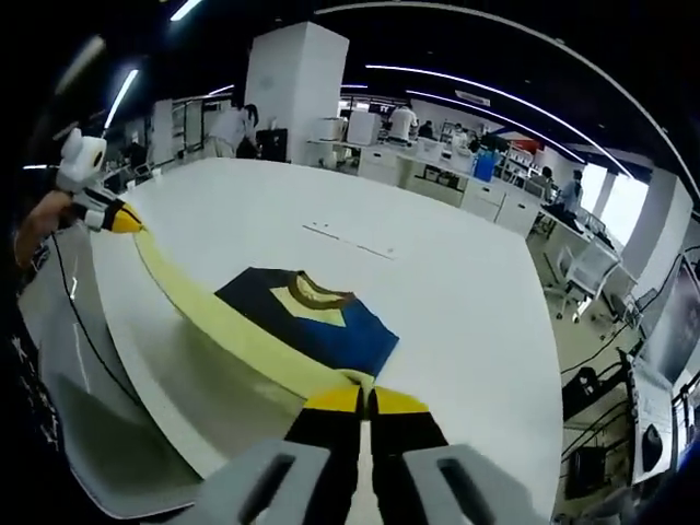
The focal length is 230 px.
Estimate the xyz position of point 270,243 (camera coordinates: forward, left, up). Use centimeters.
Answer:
(53.7, 22.2, 8.8)

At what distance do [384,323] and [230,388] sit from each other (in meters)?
0.27

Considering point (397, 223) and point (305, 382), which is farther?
point (397, 223)

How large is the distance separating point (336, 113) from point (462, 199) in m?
2.34

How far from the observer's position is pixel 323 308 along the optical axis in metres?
0.39

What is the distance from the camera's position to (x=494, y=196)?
185.2 centimetres

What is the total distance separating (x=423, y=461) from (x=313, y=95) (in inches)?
135.08

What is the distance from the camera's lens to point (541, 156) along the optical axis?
332.4 centimetres

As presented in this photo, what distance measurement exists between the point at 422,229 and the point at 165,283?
680mm

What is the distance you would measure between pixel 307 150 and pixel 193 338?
119.66 inches

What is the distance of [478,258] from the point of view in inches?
24.32

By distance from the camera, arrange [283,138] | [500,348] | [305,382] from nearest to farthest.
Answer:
[305,382] < [500,348] < [283,138]

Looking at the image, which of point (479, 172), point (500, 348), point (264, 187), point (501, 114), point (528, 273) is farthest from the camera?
point (501, 114)

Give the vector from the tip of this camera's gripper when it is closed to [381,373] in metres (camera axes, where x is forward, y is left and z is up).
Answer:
(0.185, -0.019, -0.082)

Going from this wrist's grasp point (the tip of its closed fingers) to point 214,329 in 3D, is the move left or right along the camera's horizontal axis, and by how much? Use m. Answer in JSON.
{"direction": "left", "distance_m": 0.131}

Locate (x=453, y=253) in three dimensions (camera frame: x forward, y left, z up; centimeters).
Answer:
(61.5, -26.4, 7.2)

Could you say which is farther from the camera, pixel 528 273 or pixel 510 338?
pixel 528 273

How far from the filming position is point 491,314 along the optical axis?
434 mm

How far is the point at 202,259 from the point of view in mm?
450

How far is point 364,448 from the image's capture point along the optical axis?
8.94 inches

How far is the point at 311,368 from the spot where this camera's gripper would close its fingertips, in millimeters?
44

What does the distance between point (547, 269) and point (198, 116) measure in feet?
26.57

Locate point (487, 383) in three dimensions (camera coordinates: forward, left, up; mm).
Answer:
(304, -205, -169)

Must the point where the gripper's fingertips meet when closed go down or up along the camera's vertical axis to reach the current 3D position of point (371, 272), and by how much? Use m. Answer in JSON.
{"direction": "up", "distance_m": 0.068}

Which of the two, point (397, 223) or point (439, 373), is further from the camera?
point (397, 223)

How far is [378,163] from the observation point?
223.0 centimetres

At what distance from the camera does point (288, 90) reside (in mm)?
2054
